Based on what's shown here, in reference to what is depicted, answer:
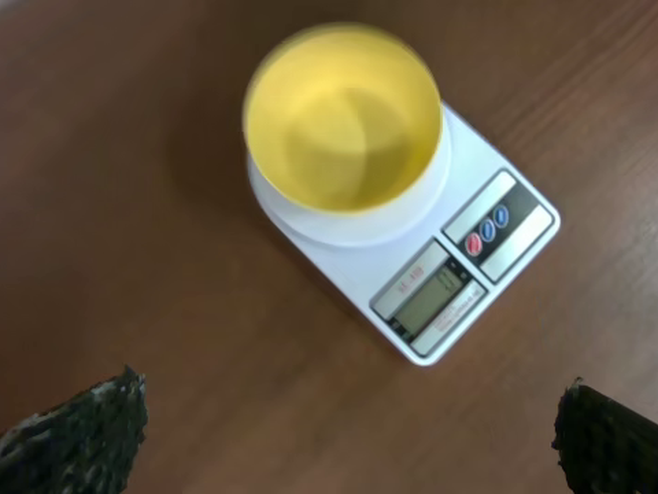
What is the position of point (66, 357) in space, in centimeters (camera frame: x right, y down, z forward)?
(-20.1, 8.5, 35.3)

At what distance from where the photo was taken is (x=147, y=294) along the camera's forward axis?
35.4 centimetres

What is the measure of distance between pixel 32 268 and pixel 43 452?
1.169ft

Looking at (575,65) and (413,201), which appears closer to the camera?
(413,201)

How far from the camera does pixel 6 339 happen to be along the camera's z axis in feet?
1.181

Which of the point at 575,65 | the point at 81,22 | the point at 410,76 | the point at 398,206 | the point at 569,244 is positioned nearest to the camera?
the point at 410,76

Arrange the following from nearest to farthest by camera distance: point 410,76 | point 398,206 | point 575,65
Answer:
point 410,76 < point 398,206 < point 575,65

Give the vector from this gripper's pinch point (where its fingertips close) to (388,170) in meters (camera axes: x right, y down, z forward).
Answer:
(0.036, -0.086, 0.209)

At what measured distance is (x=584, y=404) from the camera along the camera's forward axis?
3.40 inches

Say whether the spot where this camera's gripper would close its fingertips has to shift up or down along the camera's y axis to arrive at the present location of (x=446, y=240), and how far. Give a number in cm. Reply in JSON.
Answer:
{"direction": "up", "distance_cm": 3.8}

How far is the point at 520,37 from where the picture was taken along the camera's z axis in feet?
1.173

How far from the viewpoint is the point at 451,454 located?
0.312 meters

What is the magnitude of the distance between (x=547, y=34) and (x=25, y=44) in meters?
0.448

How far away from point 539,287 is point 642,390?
10.3 cm

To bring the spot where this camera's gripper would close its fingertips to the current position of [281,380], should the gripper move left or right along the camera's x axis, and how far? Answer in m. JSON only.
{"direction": "left", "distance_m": 0.040}

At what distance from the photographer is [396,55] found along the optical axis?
10.98 inches

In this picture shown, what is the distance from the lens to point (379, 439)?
0.319 metres

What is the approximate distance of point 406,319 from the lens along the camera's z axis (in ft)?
1.026

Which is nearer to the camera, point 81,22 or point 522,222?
point 522,222

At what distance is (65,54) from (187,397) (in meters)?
0.310

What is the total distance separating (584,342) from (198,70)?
37.6cm

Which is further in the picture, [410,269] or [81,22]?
[81,22]

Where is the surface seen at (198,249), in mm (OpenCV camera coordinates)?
(-102, 2, 356)

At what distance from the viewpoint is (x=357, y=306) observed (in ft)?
1.036

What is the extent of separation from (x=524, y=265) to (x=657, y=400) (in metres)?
0.137

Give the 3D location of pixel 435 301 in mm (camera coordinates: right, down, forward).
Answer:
(76, 39, 313)

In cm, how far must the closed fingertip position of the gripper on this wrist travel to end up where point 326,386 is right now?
24.3
